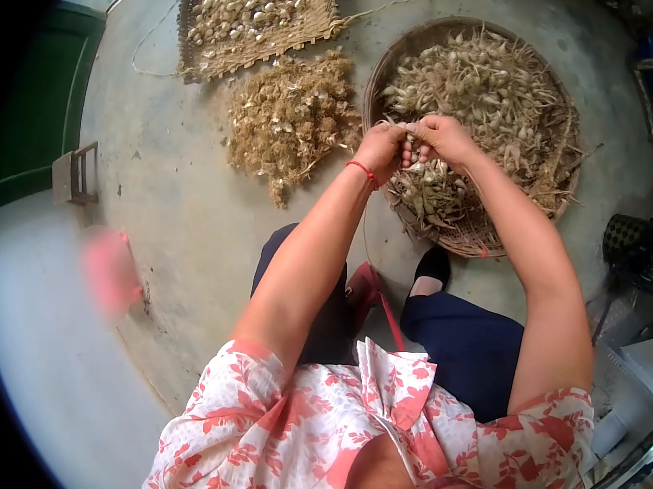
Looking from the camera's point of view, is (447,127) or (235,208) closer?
(447,127)

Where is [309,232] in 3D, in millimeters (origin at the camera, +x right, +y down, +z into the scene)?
(-20, -15, 305)

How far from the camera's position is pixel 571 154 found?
15.73 inches

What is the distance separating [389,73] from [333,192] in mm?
346

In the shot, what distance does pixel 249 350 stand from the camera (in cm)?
22.5

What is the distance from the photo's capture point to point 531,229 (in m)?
0.237

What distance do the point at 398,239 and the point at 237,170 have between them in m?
0.434

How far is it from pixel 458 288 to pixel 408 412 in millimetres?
496

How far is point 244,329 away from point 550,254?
1.189 ft

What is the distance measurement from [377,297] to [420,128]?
29.1 centimetres

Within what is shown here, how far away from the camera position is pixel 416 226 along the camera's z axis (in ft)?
1.609

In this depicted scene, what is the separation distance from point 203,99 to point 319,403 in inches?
28.01

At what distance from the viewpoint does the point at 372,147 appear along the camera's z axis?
33.2 cm

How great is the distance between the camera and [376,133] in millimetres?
340

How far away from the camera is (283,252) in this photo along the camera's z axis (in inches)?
11.98

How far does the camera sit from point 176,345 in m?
0.787

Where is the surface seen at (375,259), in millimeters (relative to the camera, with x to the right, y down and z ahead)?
(119, 37, 617)

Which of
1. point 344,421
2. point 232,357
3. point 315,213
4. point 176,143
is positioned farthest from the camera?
point 176,143

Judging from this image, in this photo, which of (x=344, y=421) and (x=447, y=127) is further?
(x=447, y=127)

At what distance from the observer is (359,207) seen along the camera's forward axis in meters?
0.337

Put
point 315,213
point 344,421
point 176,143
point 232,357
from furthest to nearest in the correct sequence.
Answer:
point 176,143, point 315,213, point 232,357, point 344,421

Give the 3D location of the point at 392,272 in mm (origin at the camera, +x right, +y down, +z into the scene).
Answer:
(158, 68, 600)
